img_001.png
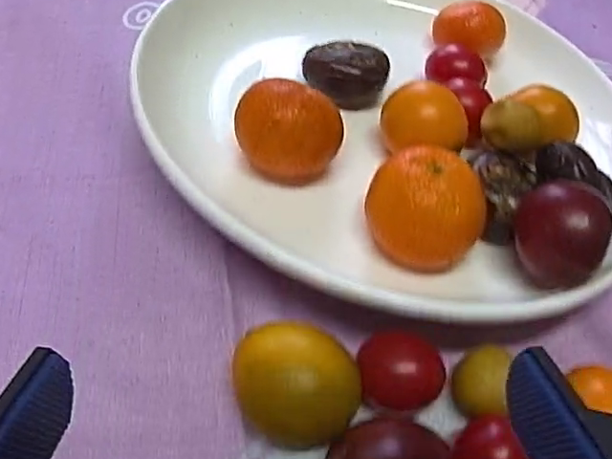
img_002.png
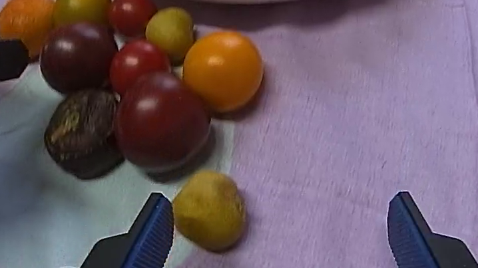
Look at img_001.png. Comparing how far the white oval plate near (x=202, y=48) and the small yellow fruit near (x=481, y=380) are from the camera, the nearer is the small yellow fruit.
